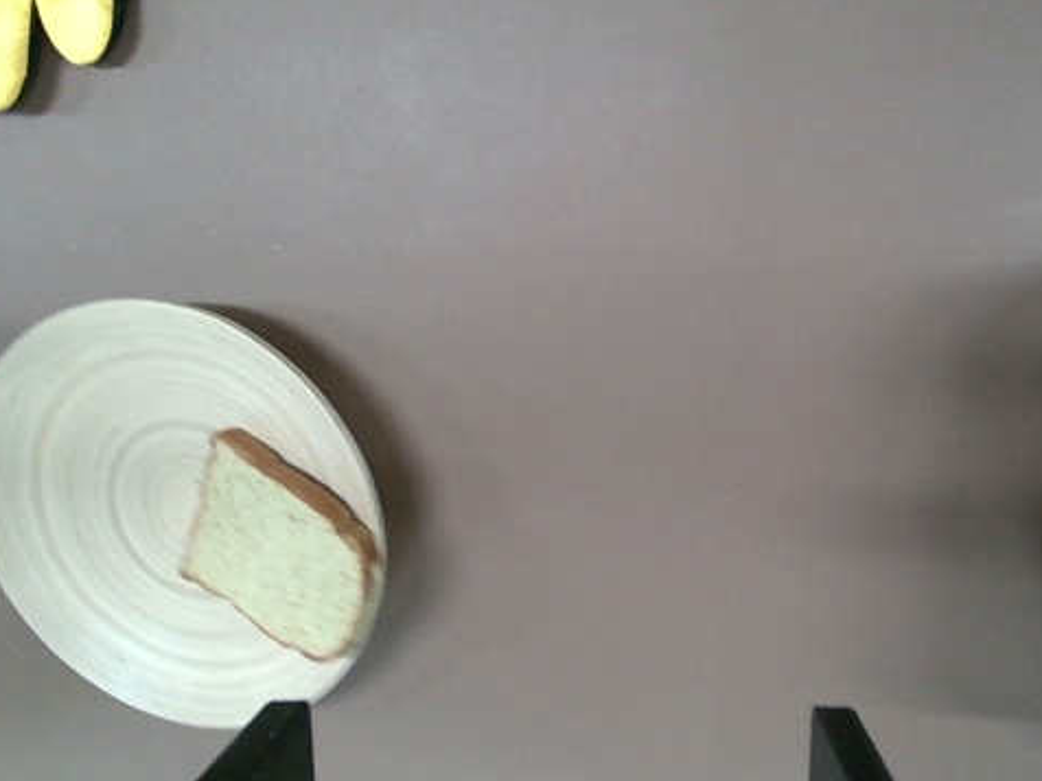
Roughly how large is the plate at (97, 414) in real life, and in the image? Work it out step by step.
True span ~ 30.3 cm
Edges: (12, 347), (340, 675)
Apparent span = sqrt((340 - 12)**2 + (675 - 347)**2) = 464 px
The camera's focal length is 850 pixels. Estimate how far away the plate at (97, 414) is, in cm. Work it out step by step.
Depth = focal length * true span / apparent span = 850 * 30.3 / 464 = 55.5 cm
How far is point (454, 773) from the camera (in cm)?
61.0
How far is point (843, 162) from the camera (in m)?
0.46
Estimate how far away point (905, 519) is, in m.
0.51
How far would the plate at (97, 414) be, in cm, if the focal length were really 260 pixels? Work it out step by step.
Depth = focal length * true span / apparent span = 260 * 30.3 / 464 = 17.0 cm
